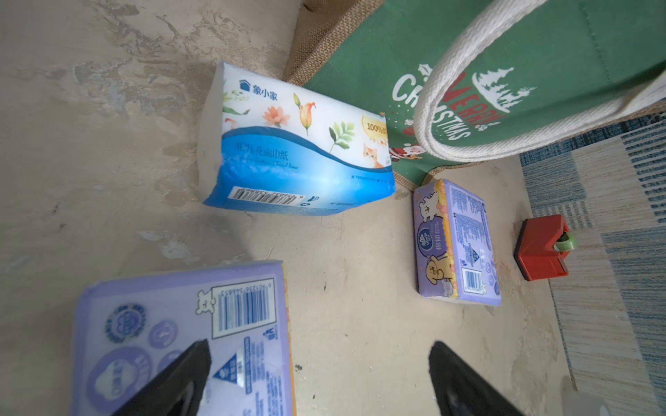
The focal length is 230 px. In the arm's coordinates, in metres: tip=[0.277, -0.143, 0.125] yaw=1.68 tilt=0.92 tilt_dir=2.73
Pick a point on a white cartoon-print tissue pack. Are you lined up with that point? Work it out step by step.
White cartoon-print tissue pack: at (292, 150)
Going straight down, the gripper lands at: (275, 317)
Gap right in the image ~ -0.004 m
Gap up in the image ~ 0.088 m
Image right, in the arm's axes = (cos(yaw), sin(yaw)) = (cos(1.68), sin(1.68)) = (-0.109, 0.994)
Image up, in the arm's axes = (-sin(yaw), cos(yaw)) = (-0.994, -0.109)
Move = gap right * image right + gap up * image up = -0.004 * (-0.109, 0.994) + 0.088 * (-0.994, -0.109) = (-0.087, -0.014) m
Goal = tip + move = (0.277, -0.143) + (-0.087, -0.014) = (0.190, -0.157) m
Distance to move = sqrt((-0.087)**2 + (-0.014)**2) = 0.088 m
Lined up (within 0.02 m)? 0.088 >= 0.02, so no
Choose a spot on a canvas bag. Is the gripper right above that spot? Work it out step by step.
Canvas bag: at (539, 72)
Going straight down, the gripper lands at: (275, 317)
Gap right in the image ~ 0.141 m
Gap up in the image ~ 0.148 m
Image right, in the arm's axes = (cos(yaw), sin(yaw)) = (cos(1.68), sin(1.68)) = (-0.109, 0.994)
Image up, in the arm's axes = (-sin(yaw), cos(yaw)) = (-0.994, -0.109)
Move = gap right * image right + gap up * image up = 0.141 * (-0.109, 0.994) + 0.148 * (-0.994, -0.109) = (-0.162, 0.124) m
Goal = tip + move = (0.277, -0.143) + (-0.162, 0.124) = (0.115, -0.019) m
Distance to move = sqrt((-0.162)**2 + 0.124**2) = 0.204 m
Lined up (within 0.02 m)? 0.204 >= 0.02, so no
